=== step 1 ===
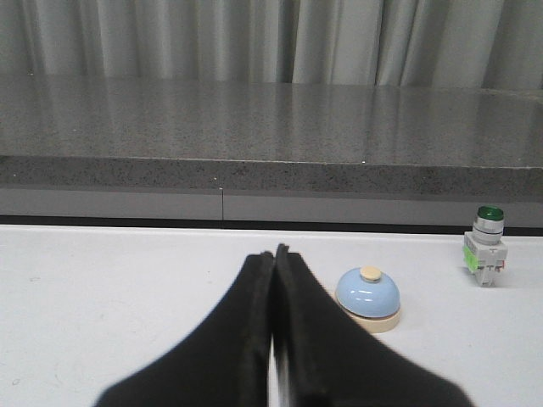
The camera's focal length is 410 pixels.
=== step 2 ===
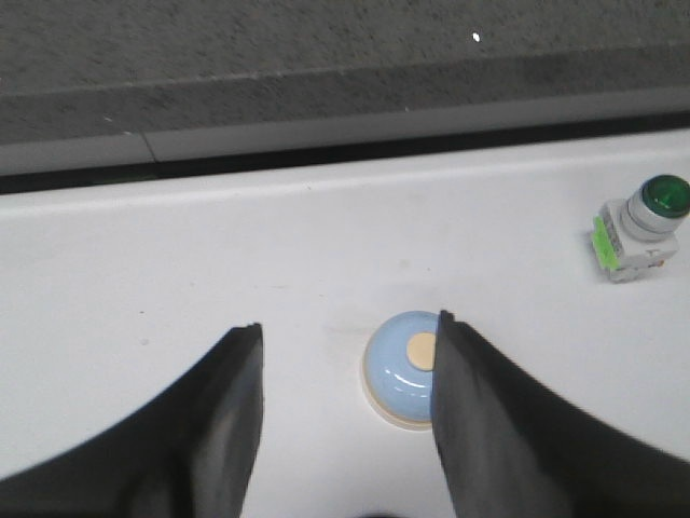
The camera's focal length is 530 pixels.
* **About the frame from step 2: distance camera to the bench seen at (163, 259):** 34.1 centimetres
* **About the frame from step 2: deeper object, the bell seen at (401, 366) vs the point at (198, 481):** the bell seen at (401, 366)
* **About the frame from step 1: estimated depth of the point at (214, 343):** 7.0 centimetres
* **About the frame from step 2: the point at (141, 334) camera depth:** 31.8 centimetres
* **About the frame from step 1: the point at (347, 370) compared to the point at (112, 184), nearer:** the point at (347, 370)
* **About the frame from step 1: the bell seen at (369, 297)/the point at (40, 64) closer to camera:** the bell seen at (369, 297)
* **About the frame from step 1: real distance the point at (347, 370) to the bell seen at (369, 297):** 33.0 centimetres
